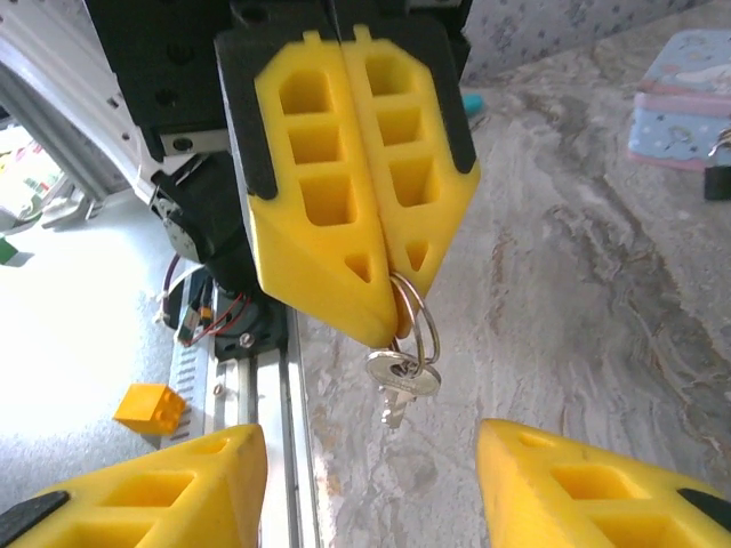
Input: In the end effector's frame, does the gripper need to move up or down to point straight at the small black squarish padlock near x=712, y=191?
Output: It's down in the gripper's frame.
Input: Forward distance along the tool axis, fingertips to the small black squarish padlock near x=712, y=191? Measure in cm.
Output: 31.5 centimeters more.
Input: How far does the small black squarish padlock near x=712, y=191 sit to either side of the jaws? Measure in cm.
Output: 30.6 centimeters right.
